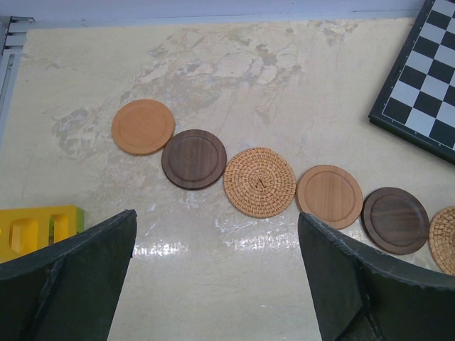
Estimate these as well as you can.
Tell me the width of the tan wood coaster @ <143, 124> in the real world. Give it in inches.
Somewhere near 3.5 in.
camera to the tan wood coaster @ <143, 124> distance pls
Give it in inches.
Somewhere near 15.7 in.
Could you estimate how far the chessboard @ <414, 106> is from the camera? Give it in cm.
40.7 cm from the camera.
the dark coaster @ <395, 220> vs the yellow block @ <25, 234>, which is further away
The dark coaster is further away.
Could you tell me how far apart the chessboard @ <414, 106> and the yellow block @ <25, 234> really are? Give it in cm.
51.2 cm or so.
